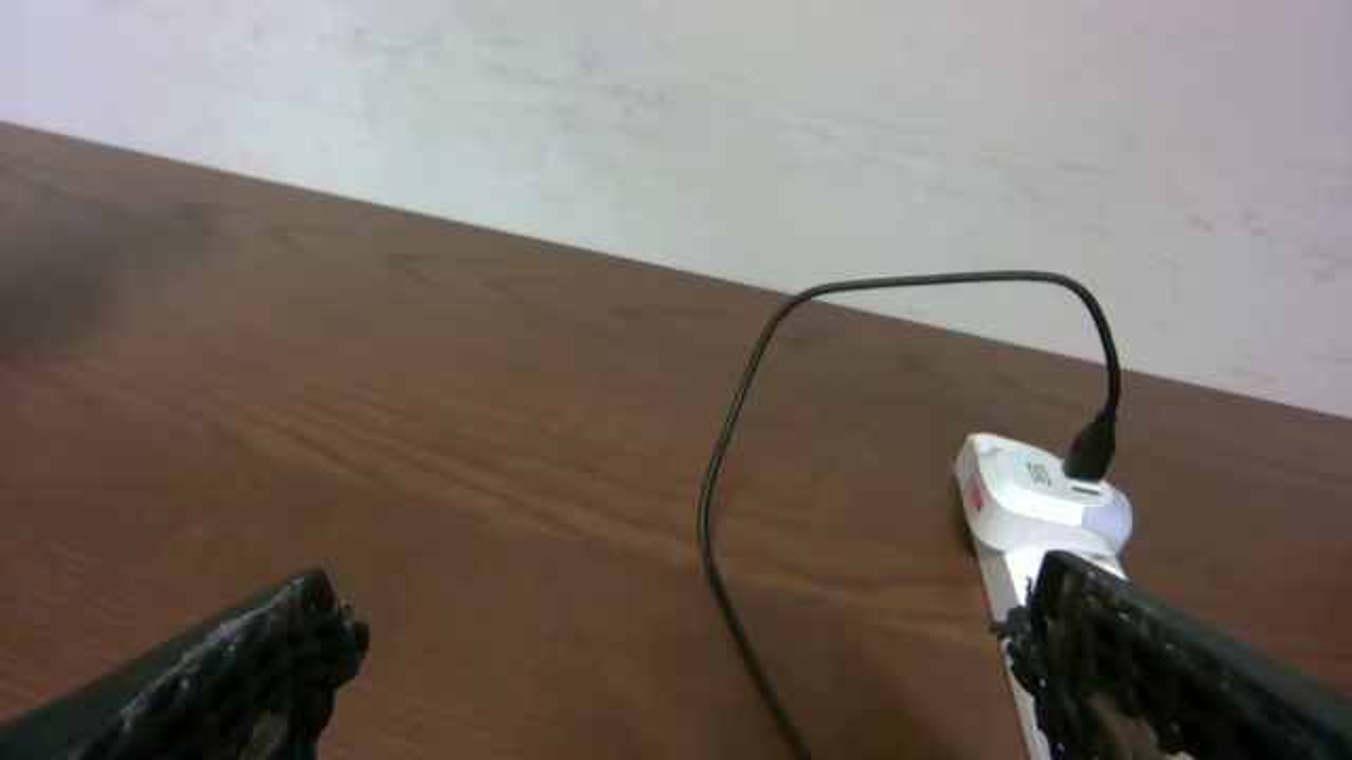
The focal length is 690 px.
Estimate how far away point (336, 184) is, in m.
0.646
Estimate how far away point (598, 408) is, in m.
0.415
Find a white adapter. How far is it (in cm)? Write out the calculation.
Location: (1040, 514)
Edges: (972, 531), (1121, 492)
Size in pixels = sqrt((1121 - 972)**2 + (531 - 492)**2) = 154 px
Actual size ~ 7.3 cm
Distance = focal length * actual size / size in pixels = 690 * 7.3 / 154 = 32.7 cm
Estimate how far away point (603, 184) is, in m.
0.590
